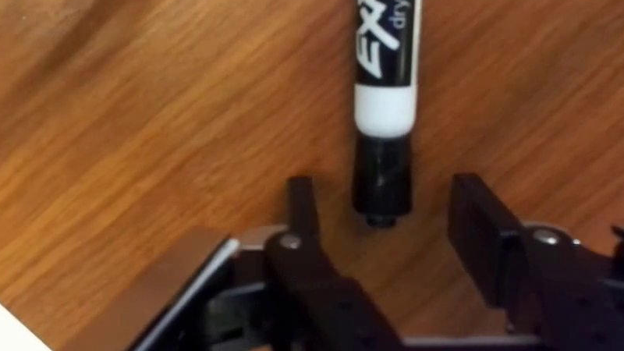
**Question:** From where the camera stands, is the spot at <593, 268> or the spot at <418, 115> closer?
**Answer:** The spot at <593, 268> is closer.

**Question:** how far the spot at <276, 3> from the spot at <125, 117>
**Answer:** Somewhere around 5.8 centimeters.

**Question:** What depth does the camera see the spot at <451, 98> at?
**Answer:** It's 17.3 centimeters away.

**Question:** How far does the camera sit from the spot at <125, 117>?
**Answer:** Approximately 17.3 centimeters.

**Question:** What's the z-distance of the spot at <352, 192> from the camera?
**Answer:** 17.8 centimeters from the camera.

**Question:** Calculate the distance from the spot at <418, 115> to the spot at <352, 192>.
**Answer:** Roughly 3.1 centimeters.

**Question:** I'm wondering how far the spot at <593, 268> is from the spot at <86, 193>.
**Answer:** Approximately 14.4 centimeters.

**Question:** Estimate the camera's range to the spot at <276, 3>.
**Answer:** 16.3 centimeters.

